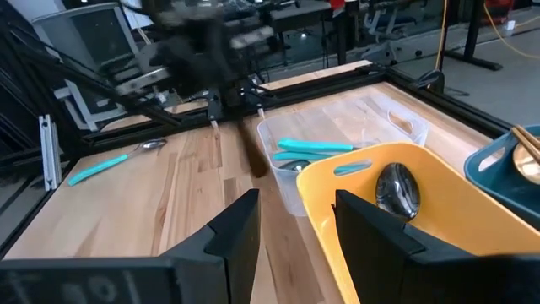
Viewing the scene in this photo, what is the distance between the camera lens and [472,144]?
404 millimetres

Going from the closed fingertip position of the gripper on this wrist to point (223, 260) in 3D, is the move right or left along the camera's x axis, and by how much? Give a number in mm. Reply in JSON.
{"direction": "left", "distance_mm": 21}

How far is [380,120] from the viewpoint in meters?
0.51

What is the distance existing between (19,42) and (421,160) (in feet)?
2.18

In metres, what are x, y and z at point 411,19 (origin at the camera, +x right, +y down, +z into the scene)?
(1.601, -1.563, 3.209)

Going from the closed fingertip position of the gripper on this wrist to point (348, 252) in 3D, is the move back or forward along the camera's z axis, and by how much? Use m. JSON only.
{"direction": "back", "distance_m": 0.019}

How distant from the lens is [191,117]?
0.62 metres

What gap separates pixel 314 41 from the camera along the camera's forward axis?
3.50 metres

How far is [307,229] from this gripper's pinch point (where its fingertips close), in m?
0.23

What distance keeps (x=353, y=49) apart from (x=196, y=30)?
353.1 cm

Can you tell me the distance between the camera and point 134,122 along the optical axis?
0.68 metres

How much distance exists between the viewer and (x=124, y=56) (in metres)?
0.27

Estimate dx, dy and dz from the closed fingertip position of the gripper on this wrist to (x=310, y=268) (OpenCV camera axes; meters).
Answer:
(0.026, 0.103, 0.175)

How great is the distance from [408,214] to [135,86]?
1.000 feet

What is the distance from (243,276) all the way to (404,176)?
0.866 ft

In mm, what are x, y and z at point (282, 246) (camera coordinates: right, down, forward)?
(8, 108, 315)

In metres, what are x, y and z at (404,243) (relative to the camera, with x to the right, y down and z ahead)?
(0.030, 0.021, 0.064)

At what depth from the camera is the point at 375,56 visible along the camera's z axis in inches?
129.74

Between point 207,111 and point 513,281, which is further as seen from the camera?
point 207,111

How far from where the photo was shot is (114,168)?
20.96 inches

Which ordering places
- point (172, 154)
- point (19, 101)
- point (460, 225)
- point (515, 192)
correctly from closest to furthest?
point (460, 225) < point (515, 192) < point (172, 154) < point (19, 101)

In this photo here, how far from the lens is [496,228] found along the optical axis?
0.21m

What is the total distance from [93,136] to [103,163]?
0.13 m

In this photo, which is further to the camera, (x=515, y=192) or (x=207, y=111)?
(x=207, y=111)

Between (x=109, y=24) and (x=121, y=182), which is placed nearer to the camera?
(x=121, y=182)

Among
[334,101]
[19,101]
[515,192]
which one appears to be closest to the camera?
[515,192]

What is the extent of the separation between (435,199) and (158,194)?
1.267 ft
